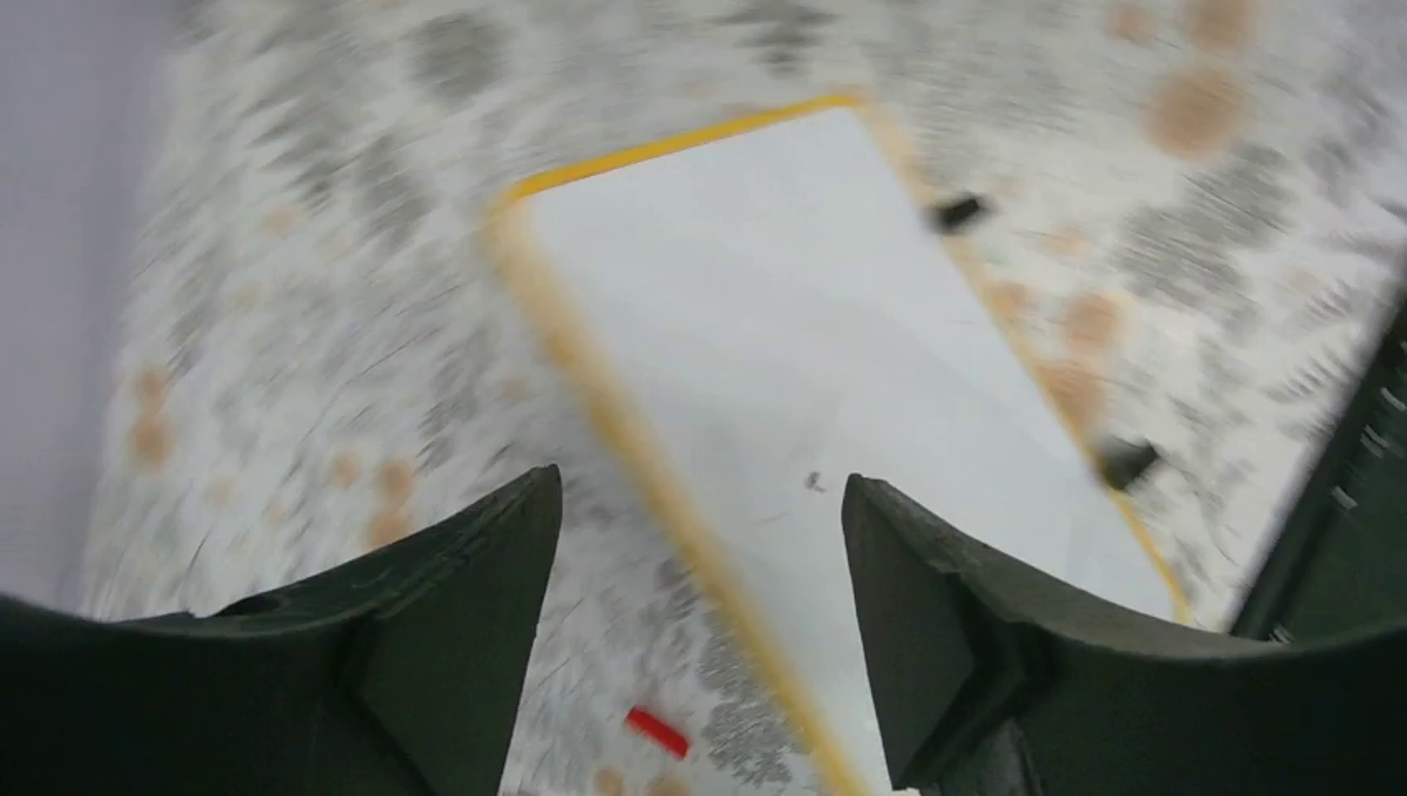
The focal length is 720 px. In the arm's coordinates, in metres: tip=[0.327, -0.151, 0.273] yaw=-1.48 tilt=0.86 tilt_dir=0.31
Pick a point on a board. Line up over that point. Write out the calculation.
Board: pixel (797, 332)
Spot straight below the gripper: (769, 452)
Gap right in the picture ≈ 0.005 m
Gap up in the picture ≈ 0.042 m
Picture right, in the arm's axes = (cos(yaw), sin(yaw)) = (cos(-1.48), sin(-1.48)) = (0.091, -0.996)
Picture up, in the arm's axes = (-sin(yaw), cos(yaw)) = (0.996, 0.091)
Move = gap right × picture right + gap up × picture up = 0.005 × (0.091, -0.996) + 0.042 × (0.996, 0.091) = (0.042, -0.001) m
Target = tip + move = (0.327, -0.151) + (0.042, -0.001) = (0.369, -0.152) m
Distance to move = √(0.042² + (-0.001)²) = 0.042 m
Already lined up (within 0.02 m)? 0.042 ≥ 0.02, so no
